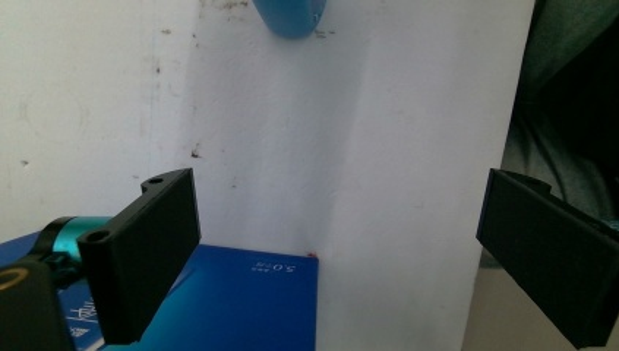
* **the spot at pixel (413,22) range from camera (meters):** 0.25
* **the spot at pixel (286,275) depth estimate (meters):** 0.24
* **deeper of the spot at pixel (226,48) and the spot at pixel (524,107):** spot at pixel (524,107)
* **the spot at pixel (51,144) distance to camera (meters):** 0.28
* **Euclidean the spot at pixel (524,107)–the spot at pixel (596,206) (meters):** 0.13
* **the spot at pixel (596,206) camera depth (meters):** 0.34
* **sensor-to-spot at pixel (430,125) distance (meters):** 0.26
